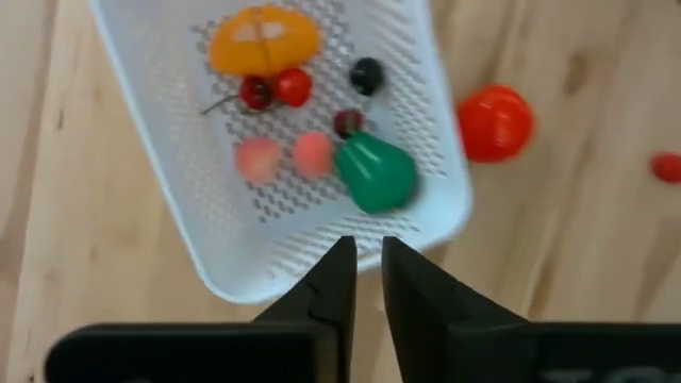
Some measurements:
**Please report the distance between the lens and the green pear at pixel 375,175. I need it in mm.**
222 mm.

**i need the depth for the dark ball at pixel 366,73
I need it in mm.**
231 mm.

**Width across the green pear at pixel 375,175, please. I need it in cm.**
6 cm.

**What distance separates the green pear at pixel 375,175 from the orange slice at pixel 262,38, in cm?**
11 cm.

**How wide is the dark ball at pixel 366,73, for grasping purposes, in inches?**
1 in.

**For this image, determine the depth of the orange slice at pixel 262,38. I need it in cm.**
21 cm.

